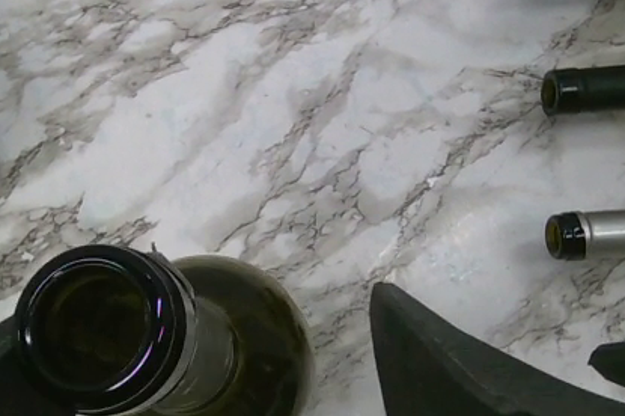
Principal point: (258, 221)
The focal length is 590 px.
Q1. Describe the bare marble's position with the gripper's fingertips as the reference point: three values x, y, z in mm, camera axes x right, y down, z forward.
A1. (17, -138, 286)

